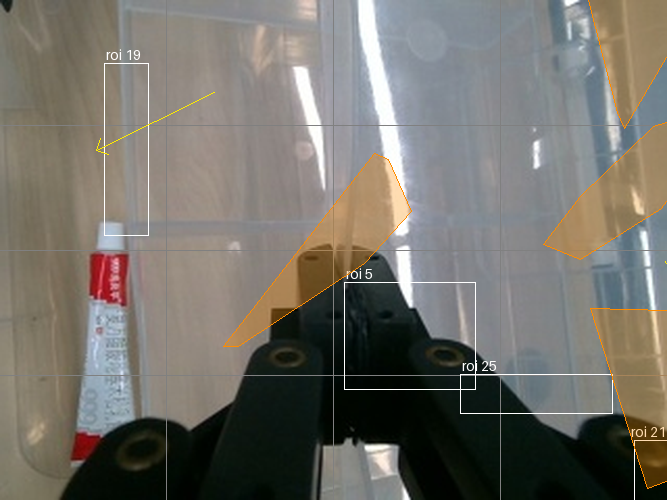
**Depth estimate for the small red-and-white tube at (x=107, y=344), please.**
~0.246 m.

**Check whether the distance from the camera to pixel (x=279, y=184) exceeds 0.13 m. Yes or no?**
Yes.

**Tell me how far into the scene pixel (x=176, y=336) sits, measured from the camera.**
~0.270 m.

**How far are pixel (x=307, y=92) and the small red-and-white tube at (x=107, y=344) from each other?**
~0.209 m.

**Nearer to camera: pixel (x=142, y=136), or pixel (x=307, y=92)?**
Pixel (x=142, y=136).

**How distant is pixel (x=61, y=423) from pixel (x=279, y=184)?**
~0.194 m.

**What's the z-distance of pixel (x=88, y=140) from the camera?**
~0.261 m.

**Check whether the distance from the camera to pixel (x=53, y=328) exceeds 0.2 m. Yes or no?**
Yes.

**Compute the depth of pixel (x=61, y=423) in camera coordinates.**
~0.242 m.

